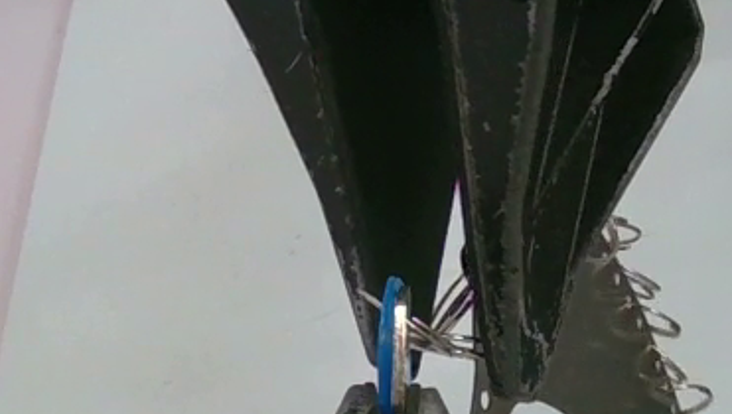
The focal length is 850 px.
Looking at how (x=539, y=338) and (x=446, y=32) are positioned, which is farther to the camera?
(x=539, y=338)

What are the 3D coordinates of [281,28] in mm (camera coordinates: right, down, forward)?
(-14, -29, 145)

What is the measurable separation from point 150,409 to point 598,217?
531mm

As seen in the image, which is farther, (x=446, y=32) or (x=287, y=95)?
(x=287, y=95)

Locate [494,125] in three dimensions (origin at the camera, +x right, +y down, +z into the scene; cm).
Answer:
(2.0, -1.2, 13.1)

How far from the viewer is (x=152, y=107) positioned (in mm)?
781

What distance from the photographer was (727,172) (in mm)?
437

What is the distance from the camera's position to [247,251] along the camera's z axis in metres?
0.63

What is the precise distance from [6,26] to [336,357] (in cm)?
55.3

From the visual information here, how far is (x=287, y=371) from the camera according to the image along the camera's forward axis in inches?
22.12

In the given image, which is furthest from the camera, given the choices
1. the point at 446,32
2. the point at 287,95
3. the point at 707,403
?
the point at 707,403

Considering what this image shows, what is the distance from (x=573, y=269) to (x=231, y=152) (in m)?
0.55

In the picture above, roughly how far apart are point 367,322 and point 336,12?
0.06 meters

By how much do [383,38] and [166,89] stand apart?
650 mm

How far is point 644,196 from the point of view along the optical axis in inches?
18.09

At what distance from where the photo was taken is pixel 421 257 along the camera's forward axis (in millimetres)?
171

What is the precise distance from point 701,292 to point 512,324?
309mm

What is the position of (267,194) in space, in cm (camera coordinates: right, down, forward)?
(-7.3, -0.8, 64.4)

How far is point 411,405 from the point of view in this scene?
0.13m

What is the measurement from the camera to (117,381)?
2.182 ft

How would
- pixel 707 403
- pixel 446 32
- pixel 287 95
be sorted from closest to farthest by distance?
pixel 446 32 → pixel 287 95 → pixel 707 403

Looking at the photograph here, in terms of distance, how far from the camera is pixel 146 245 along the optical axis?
0.71 m
